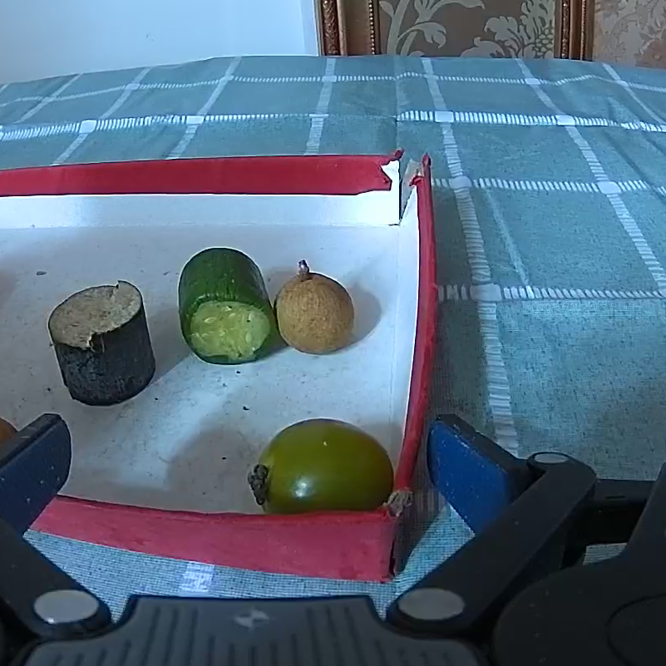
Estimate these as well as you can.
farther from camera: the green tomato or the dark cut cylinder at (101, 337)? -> dark cut cylinder
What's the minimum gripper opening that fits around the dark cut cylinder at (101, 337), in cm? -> 3.3
